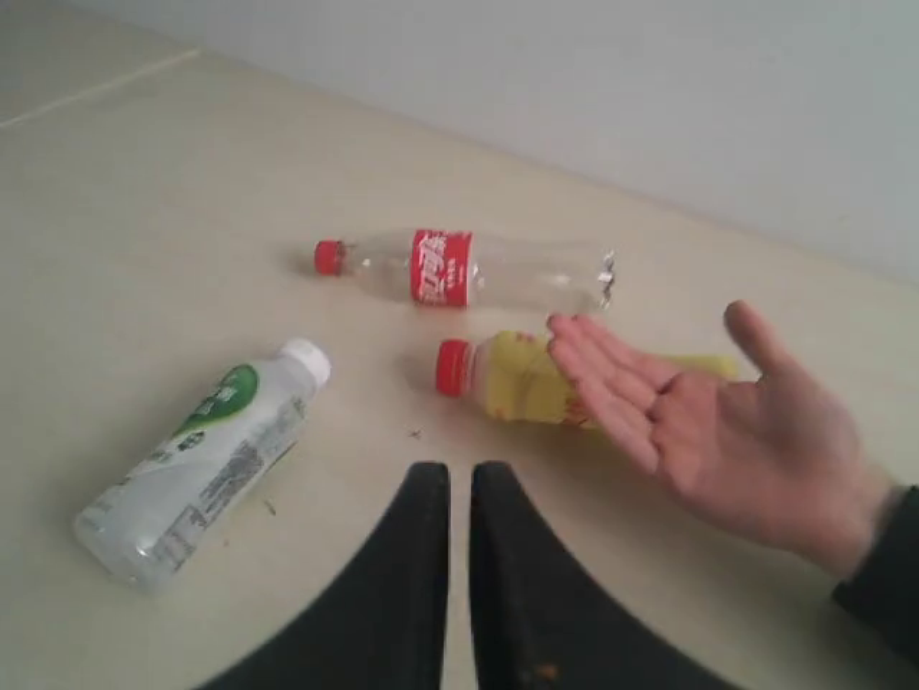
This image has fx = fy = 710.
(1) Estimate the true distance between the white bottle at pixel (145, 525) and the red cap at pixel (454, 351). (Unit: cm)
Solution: 21.6 cm
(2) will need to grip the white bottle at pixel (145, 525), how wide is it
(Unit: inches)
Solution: 2.1 in
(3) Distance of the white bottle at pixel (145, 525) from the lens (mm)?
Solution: 376 mm
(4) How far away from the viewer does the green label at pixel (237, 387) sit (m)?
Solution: 0.442 m
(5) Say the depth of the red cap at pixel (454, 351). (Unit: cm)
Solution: 49.0 cm
